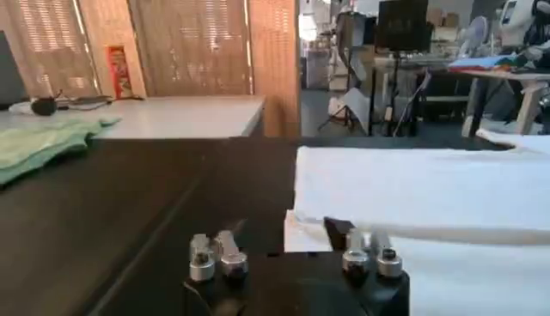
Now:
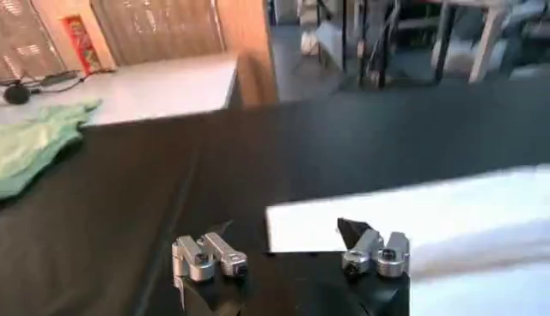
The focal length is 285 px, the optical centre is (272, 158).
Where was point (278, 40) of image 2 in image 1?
[307, 102]
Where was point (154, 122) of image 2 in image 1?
[165, 141]
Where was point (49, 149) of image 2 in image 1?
[47, 152]
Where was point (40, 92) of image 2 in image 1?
[68, 108]
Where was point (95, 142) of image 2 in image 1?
[102, 152]
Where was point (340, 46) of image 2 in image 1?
[368, 112]
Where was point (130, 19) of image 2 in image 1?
[169, 58]
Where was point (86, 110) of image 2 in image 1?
[101, 124]
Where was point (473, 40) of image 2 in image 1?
[505, 121]
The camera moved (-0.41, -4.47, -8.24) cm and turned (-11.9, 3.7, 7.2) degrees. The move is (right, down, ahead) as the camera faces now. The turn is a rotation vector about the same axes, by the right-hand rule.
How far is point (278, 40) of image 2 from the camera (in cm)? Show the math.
Same point in image 1: (307, 102)
Lens distortion: small
With the camera's turn undone = (307, 102) rotated by (11.9, -3.7, -7.2) degrees = (279, 34)
Disparity in y = 34 - 40 = -6 px, too small to triangulate
Depth ≈ 494.2 cm
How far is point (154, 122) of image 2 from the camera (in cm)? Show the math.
Same point in image 1: (165, 141)
Lens distortion: small
With the camera's turn undone = (165, 141) rotated by (11.9, -3.7, -7.2) degrees = (135, 95)
Disparity in y = 95 - 122 = -27 px
Pixels from centre = 95 - 158 = -63 px
Depth = (focal length * move down - pixels from centre * move ahead) / disparity = (285 * (-4.47) - (-63) * (-8.24)) / (-27) = (-1273.95 - 519.12) / (-27) = -1793.07 / (-27) = 66.4 cm
